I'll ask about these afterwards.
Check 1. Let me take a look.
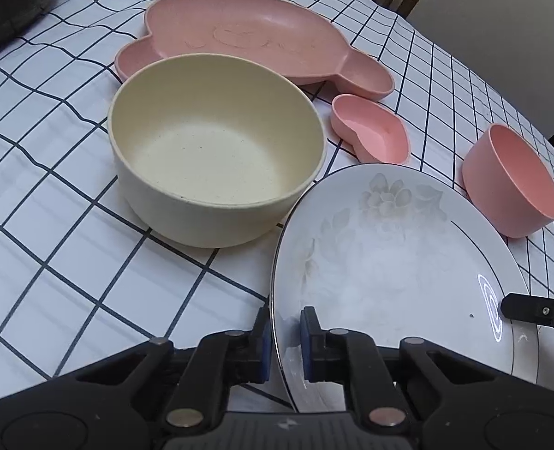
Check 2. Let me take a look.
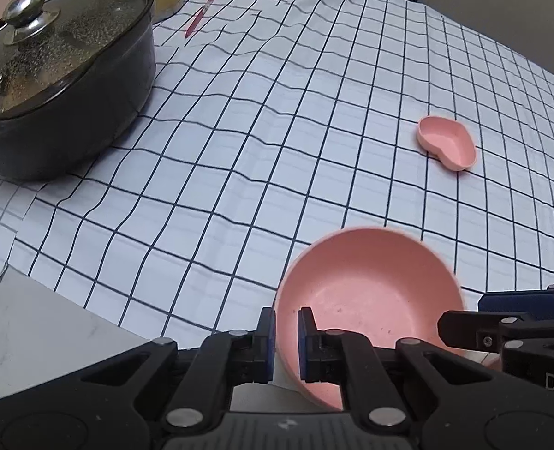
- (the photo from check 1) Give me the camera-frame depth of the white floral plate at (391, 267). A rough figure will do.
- I'd say 21 centimeters.
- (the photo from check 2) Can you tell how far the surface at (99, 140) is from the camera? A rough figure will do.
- It's about 30 centimeters away.
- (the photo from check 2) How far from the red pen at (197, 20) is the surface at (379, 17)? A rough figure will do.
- Approximately 30 centimeters.
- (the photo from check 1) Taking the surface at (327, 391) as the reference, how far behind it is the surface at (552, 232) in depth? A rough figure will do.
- 18 centimeters farther.
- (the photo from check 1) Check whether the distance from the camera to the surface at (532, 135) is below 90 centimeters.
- yes
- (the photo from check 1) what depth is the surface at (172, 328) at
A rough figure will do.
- About 16 centimeters from the camera.
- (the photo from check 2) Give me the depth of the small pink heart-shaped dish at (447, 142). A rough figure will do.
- Depth: 37 centimeters.
